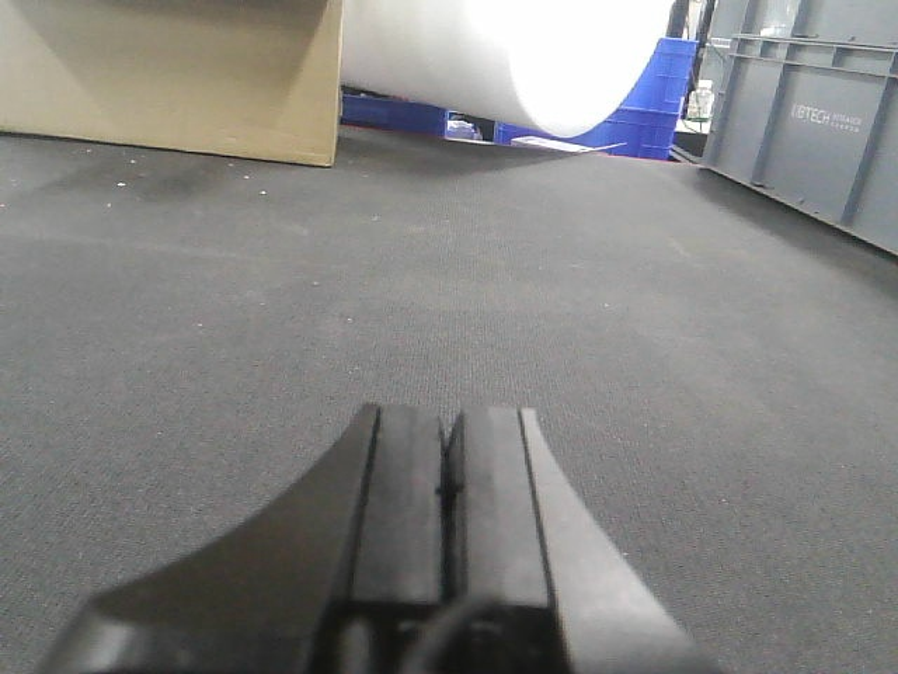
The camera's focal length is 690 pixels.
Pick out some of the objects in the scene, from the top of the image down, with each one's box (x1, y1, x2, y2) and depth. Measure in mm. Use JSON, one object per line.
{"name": "white cylindrical roll", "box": [342, 0, 671, 138], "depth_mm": 1045}
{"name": "brown cardboard box", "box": [0, 0, 342, 166], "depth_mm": 907}
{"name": "gray plastic crate", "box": [704, 37, 898, 253], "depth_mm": 959}
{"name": "blue plastic crate", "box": [494, 38, 696, 160], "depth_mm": 1452}
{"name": "blue plastic crate", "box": [341, 94, 450, 136], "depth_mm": 1289}

